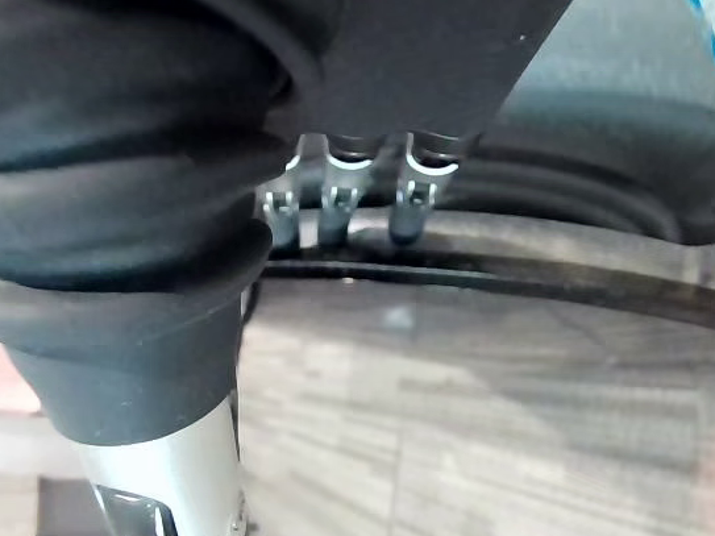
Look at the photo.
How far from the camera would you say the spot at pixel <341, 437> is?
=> Roughly 4.9 inches from the viewpoint.
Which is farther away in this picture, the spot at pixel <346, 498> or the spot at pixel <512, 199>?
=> It would be the spot at pixel <512, 199>.
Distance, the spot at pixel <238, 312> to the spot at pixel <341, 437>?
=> It comes to 3.2 inches.
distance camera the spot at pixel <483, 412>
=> Roughly 5.1 inches from the viewpoint.
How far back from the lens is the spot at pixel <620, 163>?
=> Somewhere near 5.2 inches.
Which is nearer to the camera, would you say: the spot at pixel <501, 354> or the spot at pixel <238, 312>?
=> the spot at pixel <238, 312>
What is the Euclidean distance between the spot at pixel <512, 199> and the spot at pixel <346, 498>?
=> Close to 4.5 inches.
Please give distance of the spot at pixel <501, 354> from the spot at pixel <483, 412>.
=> 0.8 inches
